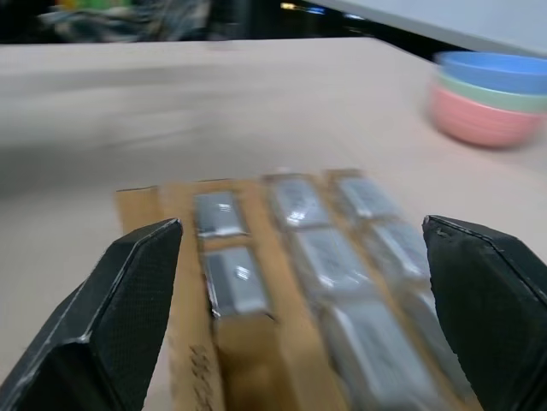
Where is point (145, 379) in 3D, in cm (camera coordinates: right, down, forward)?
(-2.7, 3.8, 7.3)

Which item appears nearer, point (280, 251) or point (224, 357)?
point (224, 357)

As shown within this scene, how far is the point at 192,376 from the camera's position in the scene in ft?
0.382

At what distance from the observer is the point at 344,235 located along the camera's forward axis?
0.617 feet

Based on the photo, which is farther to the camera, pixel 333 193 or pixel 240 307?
pixel 333 193

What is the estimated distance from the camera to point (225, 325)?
0.136 metres

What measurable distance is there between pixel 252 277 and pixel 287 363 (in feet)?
0.140

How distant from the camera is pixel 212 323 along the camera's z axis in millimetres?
136

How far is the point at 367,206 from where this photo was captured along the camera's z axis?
20.4 cm

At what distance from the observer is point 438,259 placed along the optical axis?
90 millimetres

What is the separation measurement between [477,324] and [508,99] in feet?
1.119

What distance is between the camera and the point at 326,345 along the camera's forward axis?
135 mm

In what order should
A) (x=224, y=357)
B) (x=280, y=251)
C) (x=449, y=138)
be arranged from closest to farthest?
(x=224, y=357), (x=280, y=251), (x=449, y=138)

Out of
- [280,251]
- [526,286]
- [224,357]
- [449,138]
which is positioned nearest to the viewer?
[526,286]

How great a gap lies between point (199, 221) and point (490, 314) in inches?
5.65

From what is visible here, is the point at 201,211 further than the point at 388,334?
Yes

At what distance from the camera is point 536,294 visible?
0.060 m

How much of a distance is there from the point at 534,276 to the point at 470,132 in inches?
14.18

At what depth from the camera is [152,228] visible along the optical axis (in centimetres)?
8.8

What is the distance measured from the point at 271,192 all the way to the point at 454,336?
145 mm

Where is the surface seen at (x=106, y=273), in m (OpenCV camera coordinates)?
(-0.032, 0.013, 0.066)

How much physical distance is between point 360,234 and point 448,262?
0.337ft

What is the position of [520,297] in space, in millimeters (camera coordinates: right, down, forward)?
(47, 17, 62)
